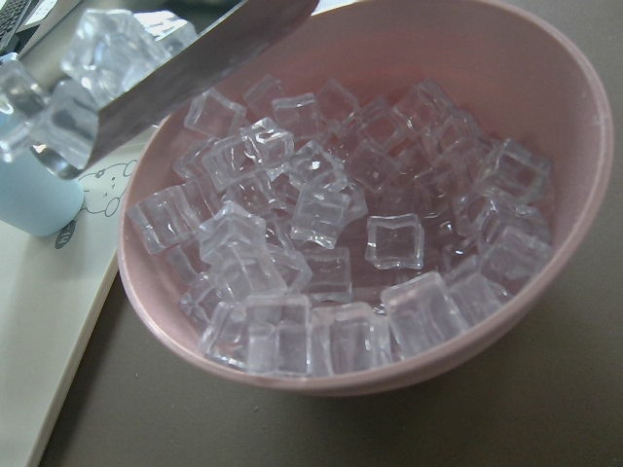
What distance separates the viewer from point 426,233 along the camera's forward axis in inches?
8.54

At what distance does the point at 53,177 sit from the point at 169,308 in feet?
0.76

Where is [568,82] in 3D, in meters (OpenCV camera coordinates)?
(0.102, -0.061, 0.179)

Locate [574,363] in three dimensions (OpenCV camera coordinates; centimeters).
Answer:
(11.5, 5.6, 19.7)

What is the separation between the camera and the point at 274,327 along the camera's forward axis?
0.15 m

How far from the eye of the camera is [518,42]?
0.643 ft

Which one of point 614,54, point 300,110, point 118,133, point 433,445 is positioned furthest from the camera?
point 614,54

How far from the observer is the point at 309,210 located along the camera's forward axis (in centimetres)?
21.9

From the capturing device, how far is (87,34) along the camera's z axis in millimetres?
150

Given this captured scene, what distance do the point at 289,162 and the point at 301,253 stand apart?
0.166ft

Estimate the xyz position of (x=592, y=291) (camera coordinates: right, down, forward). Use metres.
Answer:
(0.131, 0.026, 0.211)

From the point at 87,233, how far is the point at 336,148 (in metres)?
0.23

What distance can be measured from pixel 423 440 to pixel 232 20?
0.608 feet

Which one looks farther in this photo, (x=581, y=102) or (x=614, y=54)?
(x=614, y=54)

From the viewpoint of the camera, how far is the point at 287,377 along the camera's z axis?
133 mm

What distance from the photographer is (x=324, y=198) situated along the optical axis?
0.22 meters

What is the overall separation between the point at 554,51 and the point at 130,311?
0.908 ft

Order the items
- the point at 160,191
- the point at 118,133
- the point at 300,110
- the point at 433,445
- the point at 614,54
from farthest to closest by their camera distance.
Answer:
1. the point at 614,54
2. the point at 300,110
3. the point at 160,191
4. the point at 433,445
5. the point at 118,133

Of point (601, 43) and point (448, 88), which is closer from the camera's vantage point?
point (448, 88)

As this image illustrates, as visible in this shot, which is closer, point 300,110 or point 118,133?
point 118,133

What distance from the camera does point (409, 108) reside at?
24.6 cm

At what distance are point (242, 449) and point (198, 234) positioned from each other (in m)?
0.11

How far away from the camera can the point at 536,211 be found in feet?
0.61
